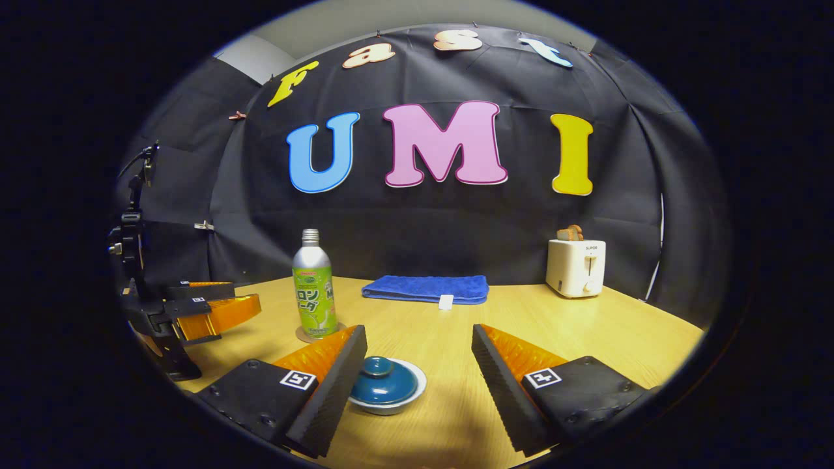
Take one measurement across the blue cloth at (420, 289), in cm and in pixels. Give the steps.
Actual size ≈ 36.0 cm
Edges: (362, 290), (488, 289)
Size in pixels = √((488 − 362)² + (290 − 289)²) = 126 px
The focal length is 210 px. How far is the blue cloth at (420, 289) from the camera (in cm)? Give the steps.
Depth = focal length × actual size / size in pixels = 210 × 36.0 / 126 = 60.0 cm
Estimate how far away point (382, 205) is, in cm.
69.4
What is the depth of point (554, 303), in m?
0.416
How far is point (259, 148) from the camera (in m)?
0.740
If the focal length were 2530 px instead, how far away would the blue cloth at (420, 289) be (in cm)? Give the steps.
Depth = focal length × actual size / size in pixels = 2530 × 36.0 / 126 = 722.9 cm
